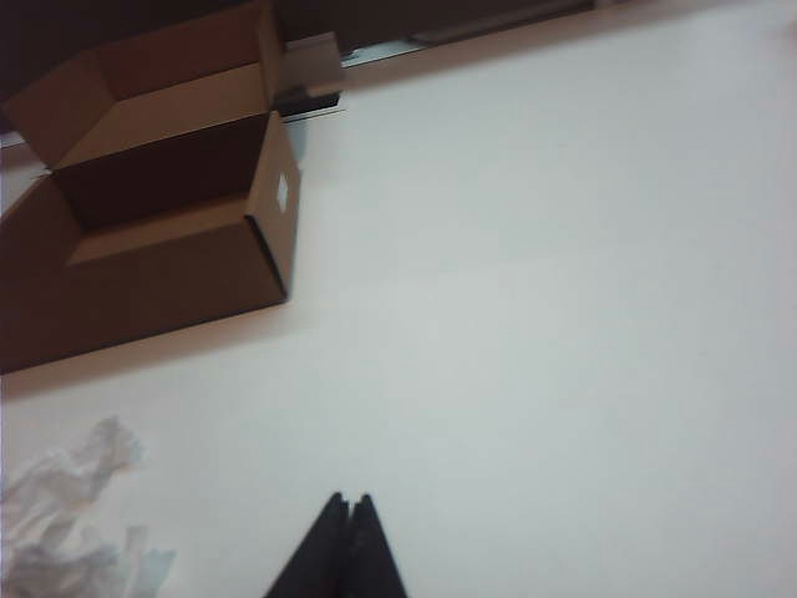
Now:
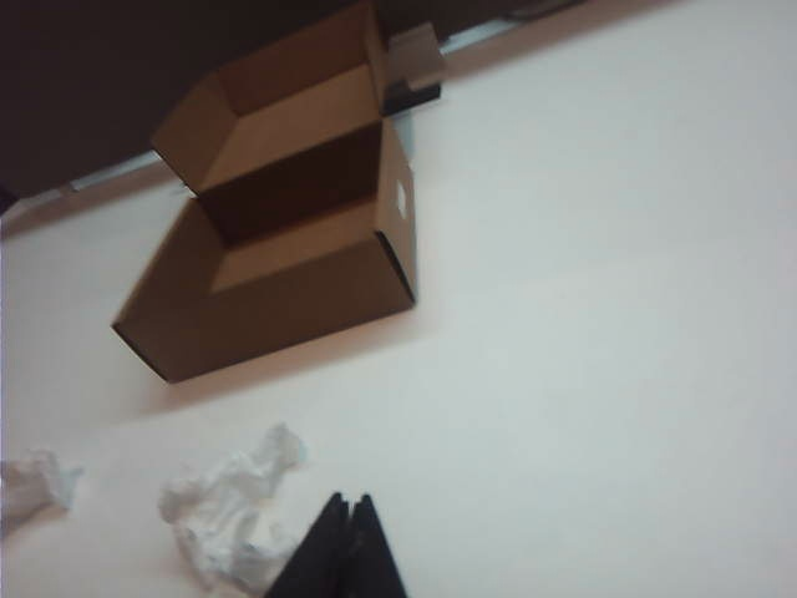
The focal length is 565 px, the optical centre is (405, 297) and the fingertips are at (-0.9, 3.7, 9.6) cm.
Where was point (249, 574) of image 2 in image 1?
[38, 582]
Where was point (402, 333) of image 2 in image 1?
[270, 327]
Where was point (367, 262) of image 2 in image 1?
[235, 247]
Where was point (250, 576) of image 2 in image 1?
[40, 584]
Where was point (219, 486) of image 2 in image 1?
[25, 486]
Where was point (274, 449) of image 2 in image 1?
[101, 446]
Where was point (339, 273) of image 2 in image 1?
[201, 257]
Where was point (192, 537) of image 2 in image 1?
out of view
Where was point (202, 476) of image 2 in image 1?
[6, 474]
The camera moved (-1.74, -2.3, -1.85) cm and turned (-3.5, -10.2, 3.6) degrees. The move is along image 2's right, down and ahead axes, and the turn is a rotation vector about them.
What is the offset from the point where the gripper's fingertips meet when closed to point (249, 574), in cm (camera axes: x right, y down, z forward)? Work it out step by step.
Match in image 1: (38, 582)
Lens distortion: small
Without the rotation = (38, 582) rotated by (3.5, 10.2, -3.6) degrees = (190, 534)
Disparity in x = 190 - 249 = -59 px
Pixels from centre = 190 - 405 = -215 px
Depth = (focal length * move right - pixels from centre * move ahead) / disparity = (565 * (-1.74) - (-215) * (-1.85)) / (-59) = (-983.1 - 397.75) / (-59) = -1380.85 / (-59) = 23.4 cm
Right of the camera = (x - centre x) * depth / focal length = (249 - 405) * 23.4 / 565 = -6.5 cm
Down from the camera = (y - centre y) * depth / focal length = (574 - 297) * 23.4 / 565 = 11.5 cm
From the fingertips = (right, down, depth) - fingertips = (-6.5, 11.5, 23.4) - (-0.9, 3.7, 9.6) = (-5.6, 7.8, 13.8) cm
If I closed now, would that point be between the fingertips? no
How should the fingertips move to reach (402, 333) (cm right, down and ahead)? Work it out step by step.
Match in image 1: (270, 327)
Lens distortion: small
Without the rotation = (270, 327) rotated by (3.5, 10.2, -3.6) degrees = (374, 297)
Disparity in y = 297 - 333 = -36 px
Pixels from centre = 297 - 297 = 0 px
Depth = (focal length * move down - pixels from centre * move ahead) / disparity = (565 * (-2.3) - 0 * (-1.85)) / (-36) = (-1299.5 - 0) / (-36) = -1299.5 / (-36) = 36.1 cm
Right of the camera = (x - centre x) * depth / focal length = (402 - 405) * 36.1 / 565 = -0.2 cm
Down from the camera = (y - centre y) * depth / focal length = (333 - 297) * 36.1 / 565 = 2.3 cm
From the fingertips = (right, down, depth) - fingertips = (-0.2, 2.3, 36.1) - (-0.9, 3.7, 9.6) = (0.7, -1.4, 26.5) cm
If I closed now, would that point be between the fingertips? no
